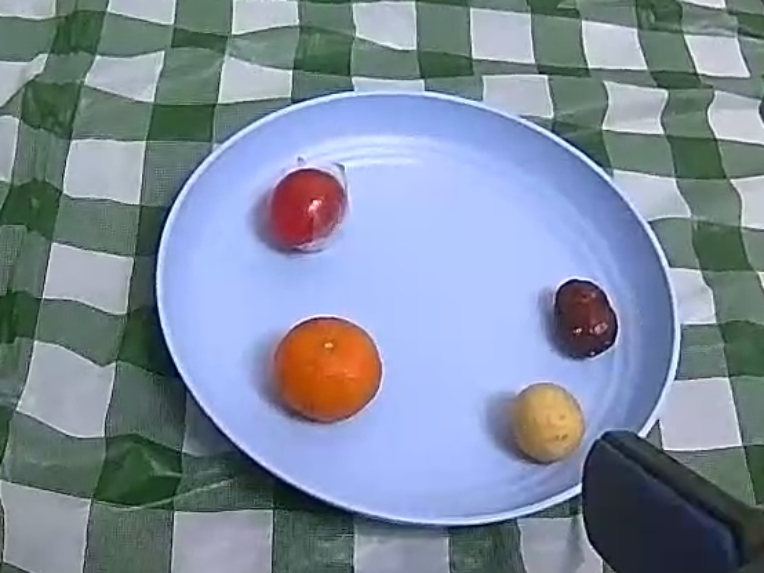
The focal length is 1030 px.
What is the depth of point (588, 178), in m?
0.42
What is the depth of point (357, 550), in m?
0.33
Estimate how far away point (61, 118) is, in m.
0.44
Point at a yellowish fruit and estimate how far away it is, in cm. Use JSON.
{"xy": [546, 423], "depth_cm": 34.1}
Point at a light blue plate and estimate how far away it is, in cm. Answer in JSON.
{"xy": [426, 167], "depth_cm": 43.9}
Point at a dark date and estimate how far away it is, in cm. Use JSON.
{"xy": [585, 319], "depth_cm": 37.4}
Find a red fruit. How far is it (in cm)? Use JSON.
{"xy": [305, 209], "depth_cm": 39.8}
